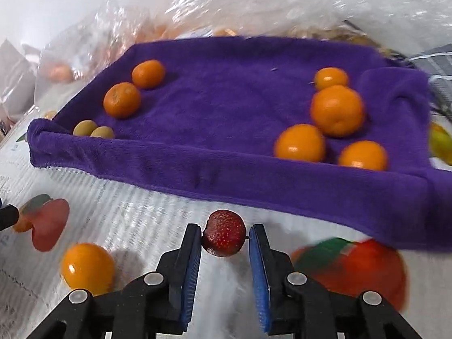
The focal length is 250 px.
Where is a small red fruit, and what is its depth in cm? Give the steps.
Location: (223, 234)
Edge pixels: (217, 256), (233, 212)
Span in pixels = √((233 − 217)² + (256 − 212)²) = 47 px
Real span ≈ 2.3 cm
Distance = focal length × real span ÷ span in pixels = 250 × 2.3 ÷ 47 = 12.2 cm
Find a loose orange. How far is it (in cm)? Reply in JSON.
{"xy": [87, 268], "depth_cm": 11.8}
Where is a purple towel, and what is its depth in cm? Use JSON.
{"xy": [253, 119], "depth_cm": 21.6}
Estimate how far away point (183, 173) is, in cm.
16.1
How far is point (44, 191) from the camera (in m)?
0.199
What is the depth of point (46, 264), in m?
0.146
